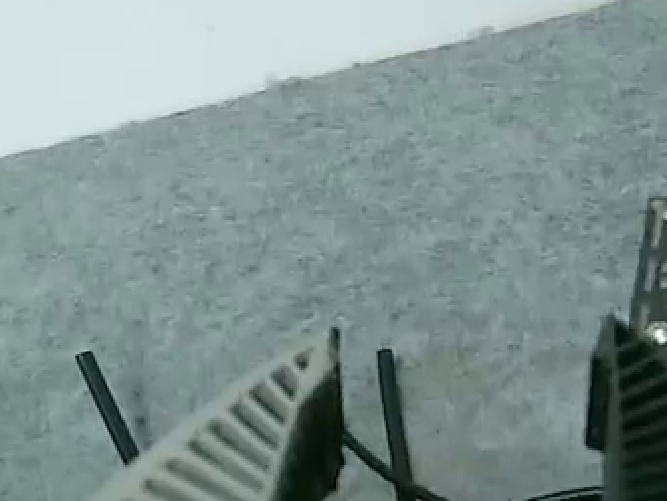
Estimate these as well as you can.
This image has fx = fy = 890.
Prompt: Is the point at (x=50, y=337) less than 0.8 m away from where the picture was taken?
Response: Yes.

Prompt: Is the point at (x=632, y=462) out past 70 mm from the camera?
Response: Yes.

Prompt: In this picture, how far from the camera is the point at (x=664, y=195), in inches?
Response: The camera is 14 in from the point at (x=664, y=195).

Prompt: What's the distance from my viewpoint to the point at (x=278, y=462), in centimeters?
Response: It's 10 cm away.

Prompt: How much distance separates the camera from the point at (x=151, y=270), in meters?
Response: 0.38 m from the camera.

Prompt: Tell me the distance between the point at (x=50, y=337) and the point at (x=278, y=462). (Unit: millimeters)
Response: Somewhere around 280 mm.

